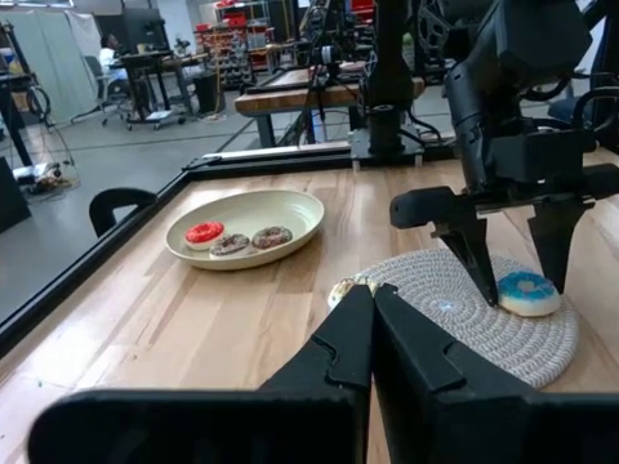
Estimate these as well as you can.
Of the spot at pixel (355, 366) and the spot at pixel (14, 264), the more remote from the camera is the spot at pixel (14, 264).
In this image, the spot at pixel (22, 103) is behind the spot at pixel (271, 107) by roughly 9.5 feet.
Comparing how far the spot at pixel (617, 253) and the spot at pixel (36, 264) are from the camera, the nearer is the spot at pixel (617, 253).
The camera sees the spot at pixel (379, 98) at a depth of 2.2 feet.
